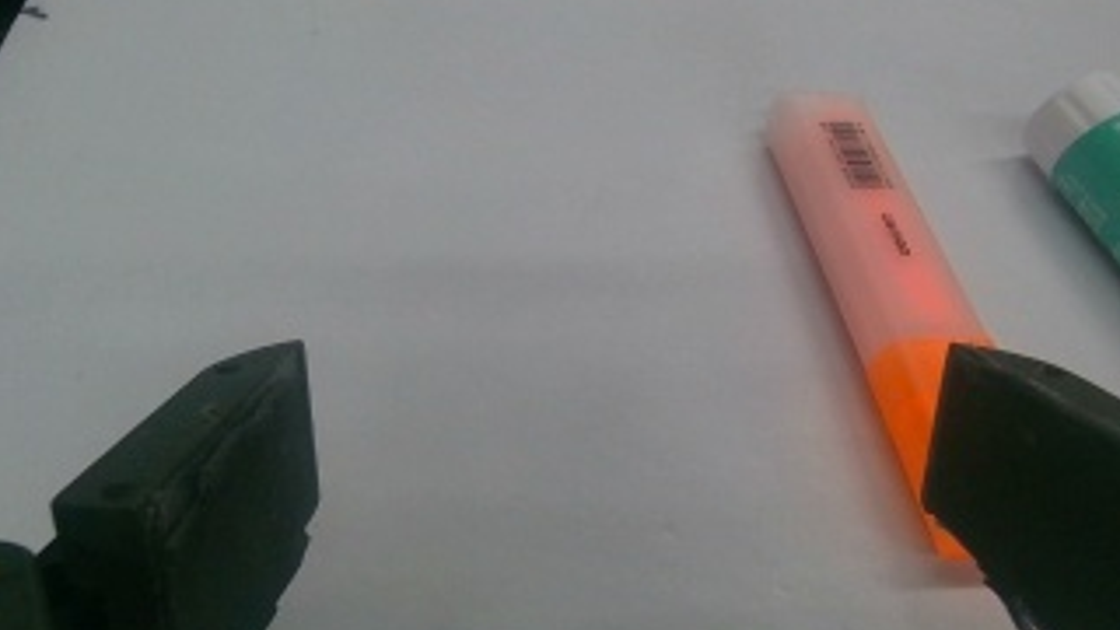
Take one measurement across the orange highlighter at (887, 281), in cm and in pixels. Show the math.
Actual span ~ 2.3 cm
Edges: (836, 303), (943, 259)
Apparent span = sqrt((943 - 836)**2 + (303 - 259)**2) = 116 px
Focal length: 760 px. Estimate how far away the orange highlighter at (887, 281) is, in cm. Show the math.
Distance from the camera = focal length * actual span / apparent span = 760 * 2.3 / 116 = 15.1 cm
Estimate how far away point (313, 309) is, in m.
0.16
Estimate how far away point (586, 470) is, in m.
0.14
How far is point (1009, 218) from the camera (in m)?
0.19
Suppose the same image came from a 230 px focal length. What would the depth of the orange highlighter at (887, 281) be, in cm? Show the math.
Distance from the camera = focal length * actual span / apparent span = 230 * 2.3 / 116 = 4.6 cm
